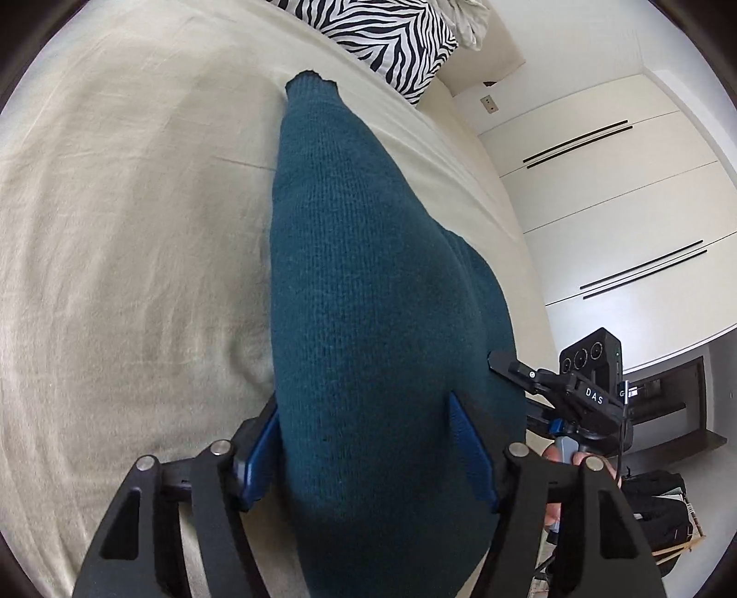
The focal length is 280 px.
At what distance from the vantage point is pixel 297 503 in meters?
0.081

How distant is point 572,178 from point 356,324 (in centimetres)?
204.6

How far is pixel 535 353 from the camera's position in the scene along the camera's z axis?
1.581 feet

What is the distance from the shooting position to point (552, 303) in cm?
145.4

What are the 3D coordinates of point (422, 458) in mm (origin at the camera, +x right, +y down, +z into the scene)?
(19, 51, 93)

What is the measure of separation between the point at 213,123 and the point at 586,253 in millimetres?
1845

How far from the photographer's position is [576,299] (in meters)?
1.343

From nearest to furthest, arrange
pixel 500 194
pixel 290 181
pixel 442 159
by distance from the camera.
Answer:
pixel 290 181
pixel 442 159
pixel 500 194

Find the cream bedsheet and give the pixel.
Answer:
(129,229)

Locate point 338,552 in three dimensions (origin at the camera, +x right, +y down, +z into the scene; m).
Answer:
(-0.011, 0.084, 0.075)

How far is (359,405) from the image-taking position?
85mm

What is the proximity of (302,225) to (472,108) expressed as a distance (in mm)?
2261

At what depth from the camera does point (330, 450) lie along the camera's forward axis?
0.080 m

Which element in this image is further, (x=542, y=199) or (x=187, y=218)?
(x=542, y=199)

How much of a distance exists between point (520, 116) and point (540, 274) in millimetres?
1337

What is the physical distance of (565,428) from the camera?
0.168 meters

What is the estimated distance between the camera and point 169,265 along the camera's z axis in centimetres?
8.0

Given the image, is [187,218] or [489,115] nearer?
[187,218]
